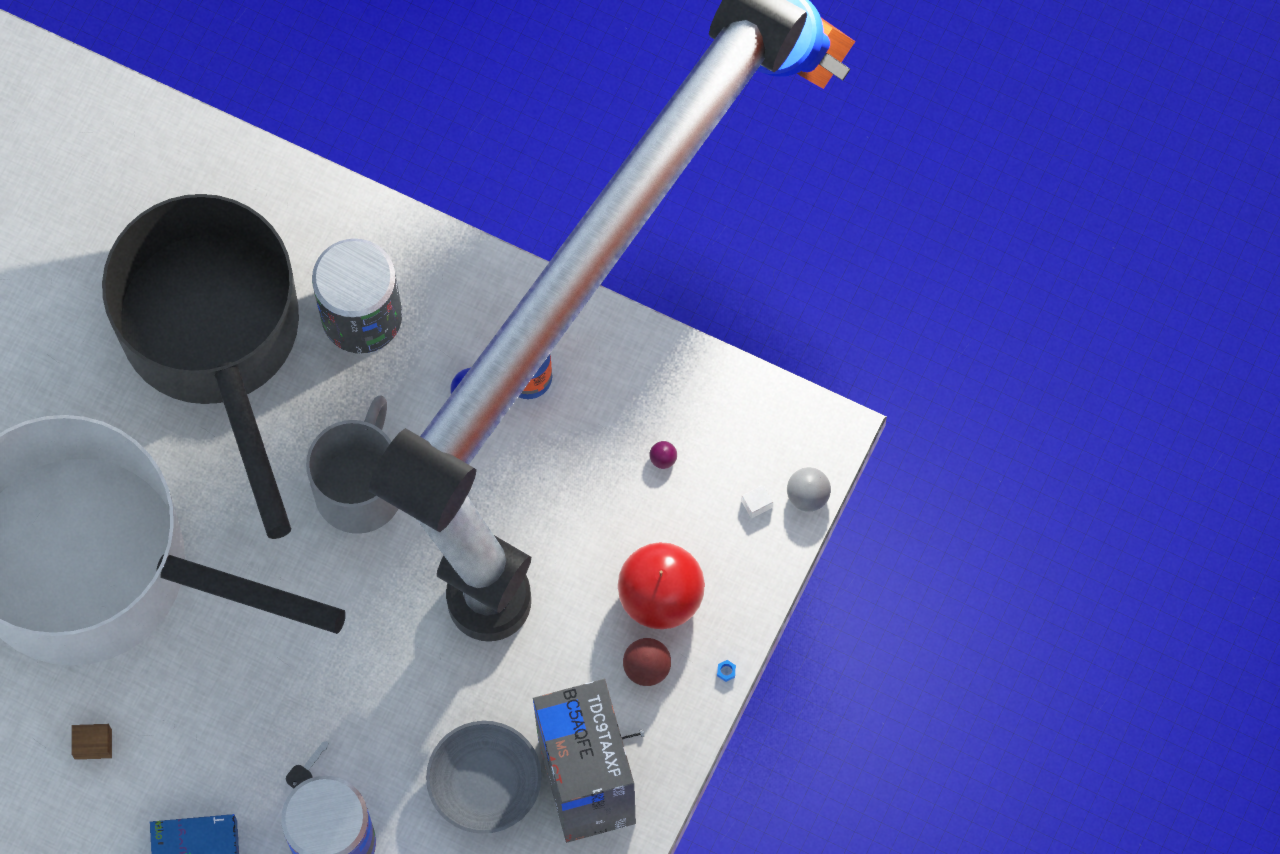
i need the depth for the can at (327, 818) approximately 3.53 metres
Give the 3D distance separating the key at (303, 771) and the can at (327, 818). approximately 0.13 metres
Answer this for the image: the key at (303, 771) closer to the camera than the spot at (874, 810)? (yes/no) yes
